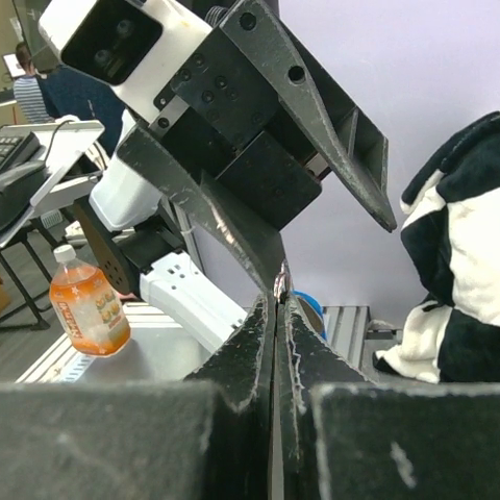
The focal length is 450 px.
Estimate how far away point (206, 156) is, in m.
0.24
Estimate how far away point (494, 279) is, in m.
0.50
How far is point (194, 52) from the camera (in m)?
0.21
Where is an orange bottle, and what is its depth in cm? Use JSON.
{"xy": [86, 302], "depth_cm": 73.2}
